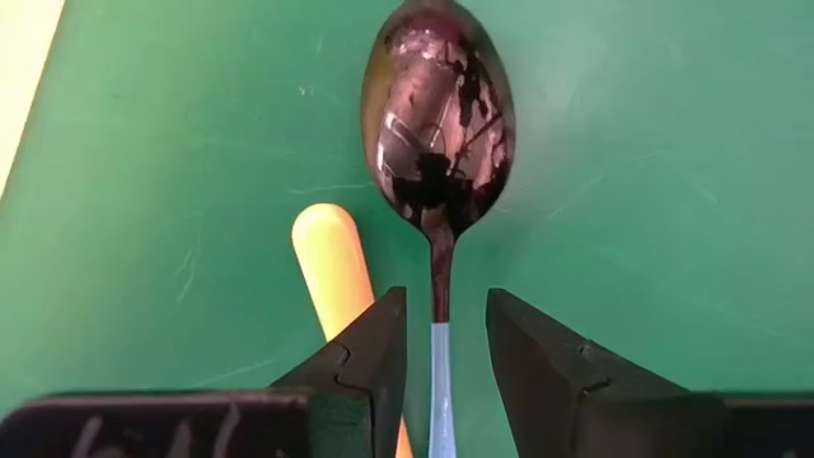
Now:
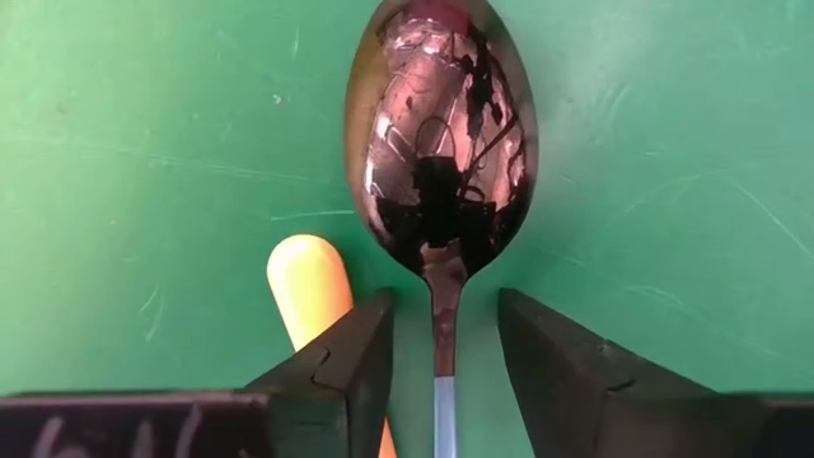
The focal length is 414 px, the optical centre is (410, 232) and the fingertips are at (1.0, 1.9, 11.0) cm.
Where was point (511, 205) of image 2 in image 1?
[492, 182]
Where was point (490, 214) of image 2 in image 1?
[475, 188]
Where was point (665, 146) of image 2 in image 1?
[619, 134]
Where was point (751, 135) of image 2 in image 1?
[686, 126]
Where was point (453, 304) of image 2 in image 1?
[448, 253]
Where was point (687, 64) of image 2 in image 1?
[634, 68]
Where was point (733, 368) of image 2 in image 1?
[678, 320]
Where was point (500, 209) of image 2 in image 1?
[484, 184]
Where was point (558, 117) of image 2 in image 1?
[533, 110]
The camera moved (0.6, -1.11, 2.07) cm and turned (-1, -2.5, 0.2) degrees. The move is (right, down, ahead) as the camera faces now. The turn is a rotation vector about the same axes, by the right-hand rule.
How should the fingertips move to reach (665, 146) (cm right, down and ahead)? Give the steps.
In image 1: (619, 134)
Lens distortion: small
Without the rotation = (619, 134) rotated by (1, 2.5, -0.2) degrees = (643, 123)
Disparity in y = 123 - 146 = -23 px
Pixels from centre = 123 - 232 = -109 px
Depth = (focal length × move down - pixels from centre × move ahead) / disparity = (414 × (-1.11) - (-109) × 2.07) / (-23) = (-459.54 - (-225.63)) / (-23) = -233.91 / (-23) = 10.2 cm
Right of the camera = (x - centre x) × depth / focal length = (665 - 410) × 10.2 / 414 = 6.3 cm
Down from the camera = (y - centre y) × depth / focal length = (146 - 232) × 10.2 / 414 = -2.1 cm
Offset = (right, down, depth) - fingertips = (6.3, -2.1, 10.2) - (1.0, 1.9, 11.0) = (5.3, -4.0, -0.8) cm
Between the fingers? no
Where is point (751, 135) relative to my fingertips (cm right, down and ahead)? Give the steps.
In image 1: (686, 126)
Lens distortion: small
Without the rotation = (686, 126) rotated by (1, 2.5, -0.2) degrees = (714, 114)
Disparity in x = 714 - 751 = -37 px
Pixels from centre = 714 - 410 = 304 px
Depth = (focal length × move right - pixels from centre × move ahead) / disparity = (414 × 0.6 - 304 × 2.07) / (-37) = (248.4 - 629.28) / (-37) = -380.88 / (-37) = 10.3 cm
Right of the camera = (x - centre x) × depth / focal length = (751 - 410) × 10.3 / 414 = 8.5 cm
Down from the camera = (y - centre y) × depth / focal length = (135 - 232) × 10.3 / 414 = -2.4 cm
Offset = (right, down, depth) - fingertips = (8.5, -2.4, 10.3) - (1.0, 1.9, 11.0) = (7.5, -4.3, -0.7) cm
Between the fingers? no
